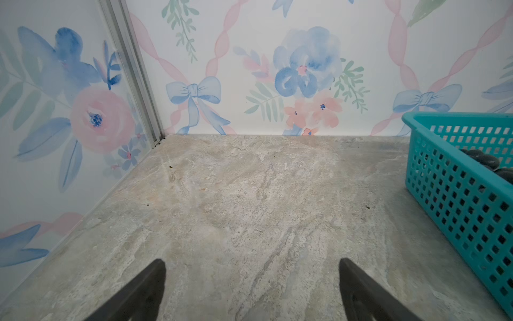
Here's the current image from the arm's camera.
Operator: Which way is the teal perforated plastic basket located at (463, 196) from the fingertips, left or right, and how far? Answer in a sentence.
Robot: My estimate is 8.5 in right.
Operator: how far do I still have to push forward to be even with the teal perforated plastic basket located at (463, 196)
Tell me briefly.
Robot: Approx. 3.4 in.
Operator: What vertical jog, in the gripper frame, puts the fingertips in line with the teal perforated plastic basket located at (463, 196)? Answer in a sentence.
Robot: It's 0.9 in down.
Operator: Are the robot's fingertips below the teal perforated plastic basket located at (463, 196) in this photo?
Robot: Yes.
